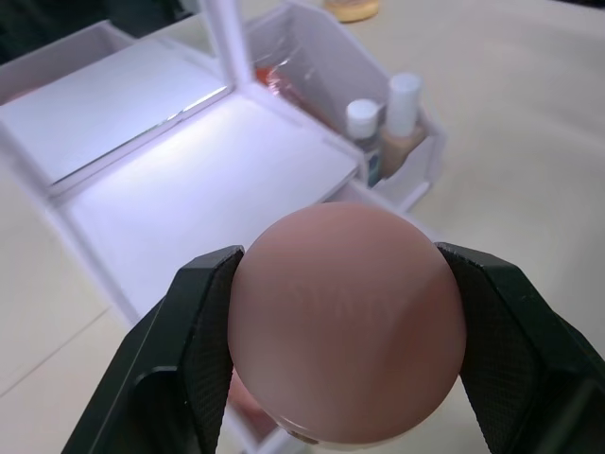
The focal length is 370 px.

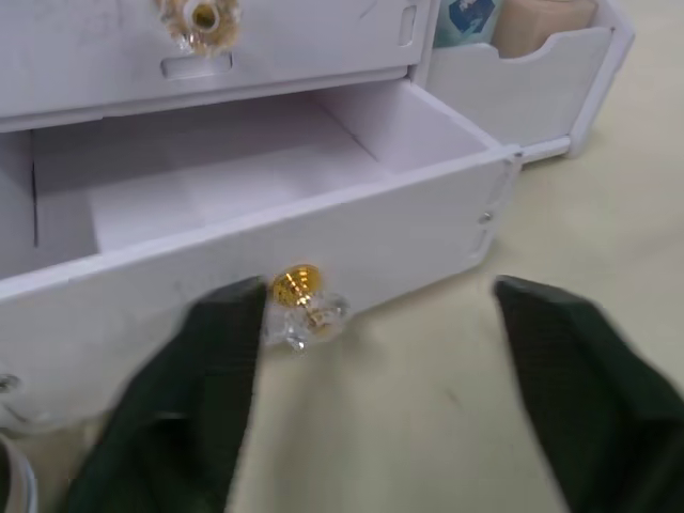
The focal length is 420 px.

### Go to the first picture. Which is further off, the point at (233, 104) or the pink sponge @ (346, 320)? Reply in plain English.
It would be the point at (233, 104).

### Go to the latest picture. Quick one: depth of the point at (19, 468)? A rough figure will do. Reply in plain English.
I'd estimate 0.09 meters.

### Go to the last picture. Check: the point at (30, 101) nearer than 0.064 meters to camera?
No

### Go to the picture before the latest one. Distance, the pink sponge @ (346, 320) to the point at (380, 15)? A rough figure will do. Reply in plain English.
About 0.65 meters, straight-line.

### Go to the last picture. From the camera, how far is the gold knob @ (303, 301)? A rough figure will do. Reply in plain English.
Estimated at 0.11 meters.

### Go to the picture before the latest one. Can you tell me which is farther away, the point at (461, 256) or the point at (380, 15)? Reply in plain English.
The point at (380, 15) is further.

